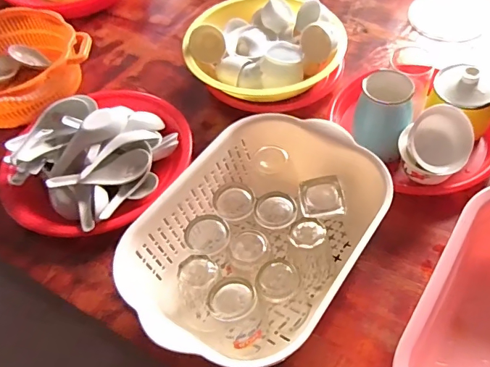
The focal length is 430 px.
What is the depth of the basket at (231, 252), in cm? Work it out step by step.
Edges: (353, 138), (155, 344)
True size ≈ 33.2 cm
Size in pixels = √((353 - 155)² + (344 - 138)²) = 286 px
Depth = focal length × true size / size in pixels = 430 × 33.2 / 286 = 49.9 cm
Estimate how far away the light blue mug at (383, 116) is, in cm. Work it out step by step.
Edges: (398, 71), (376, 155)
True size ≈ 11.6 cm
Size in pixels = √((398 - 376)² + (155 - 71)²) = 87 px
Depth = focal length × true size / size in pixels = 430 × 11.6 / 87 = 57.3 cm
